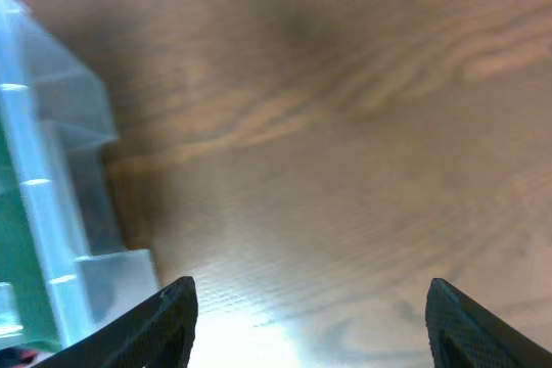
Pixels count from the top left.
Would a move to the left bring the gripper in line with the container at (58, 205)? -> yes
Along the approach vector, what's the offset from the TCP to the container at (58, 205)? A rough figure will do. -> 8 centimeters
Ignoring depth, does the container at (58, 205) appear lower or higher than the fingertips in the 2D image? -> higher
